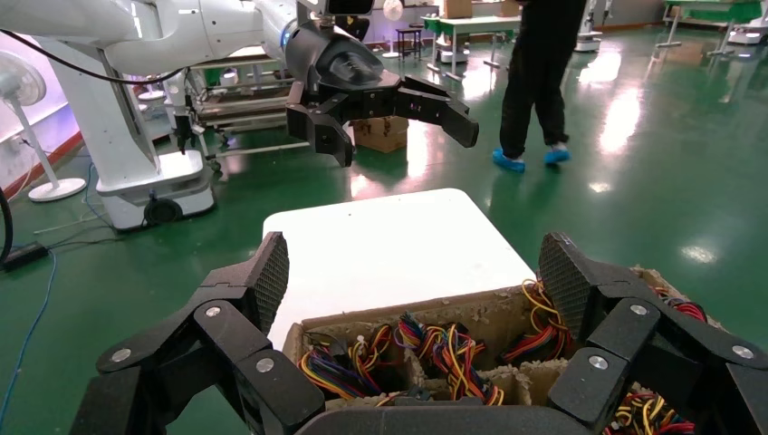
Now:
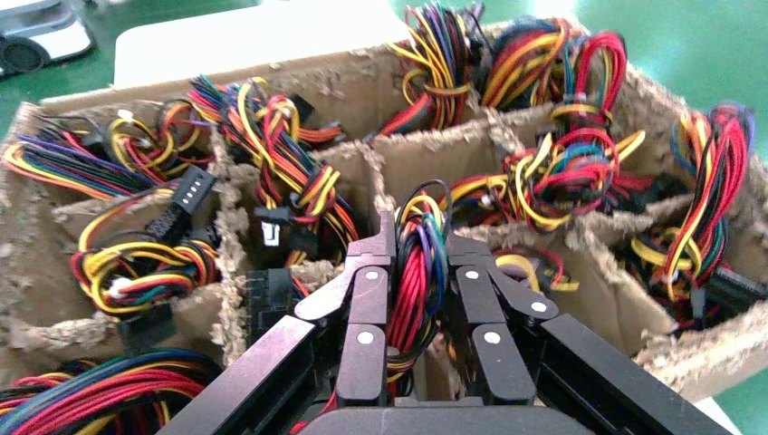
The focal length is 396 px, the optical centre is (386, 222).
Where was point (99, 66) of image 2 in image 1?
[216, 221]
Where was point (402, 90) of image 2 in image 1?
[529, 318]
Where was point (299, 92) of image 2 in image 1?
[458, 319]
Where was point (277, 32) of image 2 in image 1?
[386, 221]
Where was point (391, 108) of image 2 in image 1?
[518, 328]
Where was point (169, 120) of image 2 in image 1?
[377, 338]
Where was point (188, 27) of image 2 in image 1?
[317, 214]
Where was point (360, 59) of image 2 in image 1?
[502, 298]
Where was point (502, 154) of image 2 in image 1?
hidden
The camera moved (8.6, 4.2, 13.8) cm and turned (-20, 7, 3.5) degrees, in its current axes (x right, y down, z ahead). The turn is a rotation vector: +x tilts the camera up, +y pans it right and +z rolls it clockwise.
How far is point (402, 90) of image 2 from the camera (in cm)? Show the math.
In image 1: (529, 318)
Lens distortion: small
Corrected for the turn = (529, 318) rotated by (20, -7, -3.5) degrees = (475, 170)
Disparity in y = 170 − 90 = 80 px
Pixels from centre = 170 − 222 = -52 px
Depth = (focal length × move down − pixels from centre × move ahead) / disparity = (396 × 4.2 − (-52) × 13.8) / 80 = (1663.2 − (-717.6)) / 80 = 2380.8 / 80 = 29.8 cm
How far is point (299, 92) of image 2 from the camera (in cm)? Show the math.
In image 1: (458, 319)
Lens distortion: small
Corrected for the turn = (458, 319) rotated by (20, -7, -3.5) degrees = (409, 175)
Disparity in x = 409 − 299 = 110 px
Pixels from centre = 409 − 386 = 23 px
Depth = (focal length × move right − pixels from centre × move ahead) / disparity = (396 × 8.6 − 23 × 13.8) / 110 = (3405.6 − 317.4) / 110 = 3088.2 / 110 = 28.1 cm
